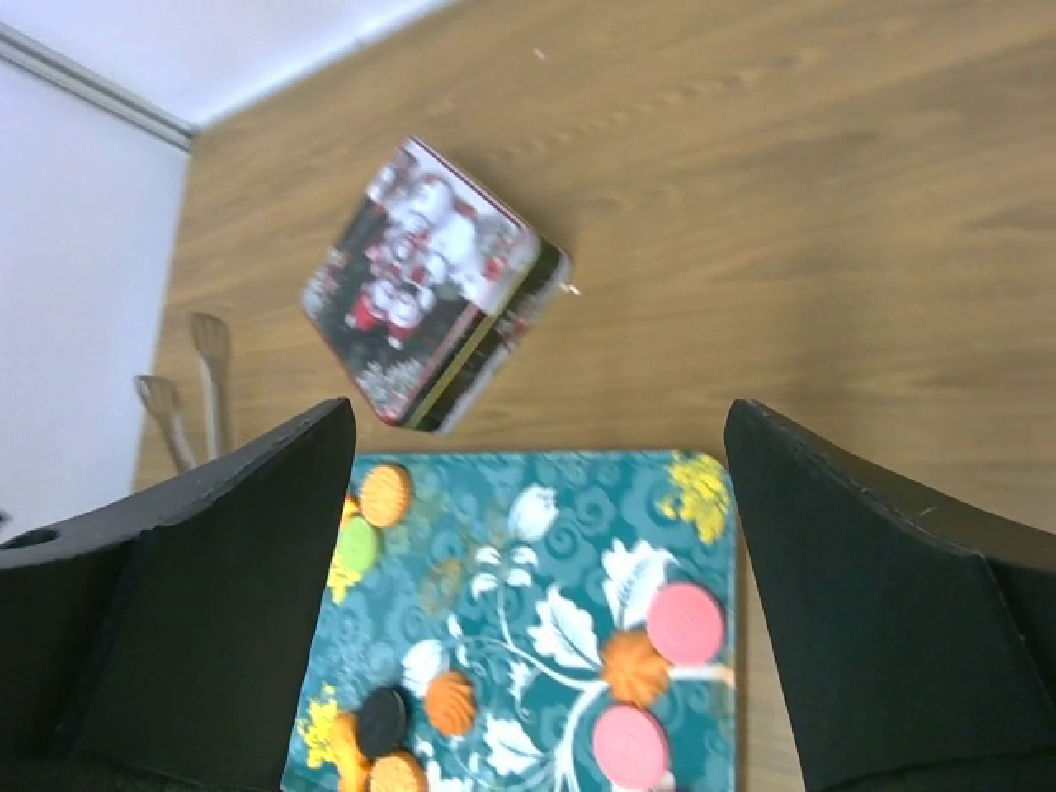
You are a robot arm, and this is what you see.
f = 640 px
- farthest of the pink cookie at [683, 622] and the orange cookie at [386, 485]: The orange cookie.
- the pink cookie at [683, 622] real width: 1.7 inches.
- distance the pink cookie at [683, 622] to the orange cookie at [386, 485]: 10.1 inches.
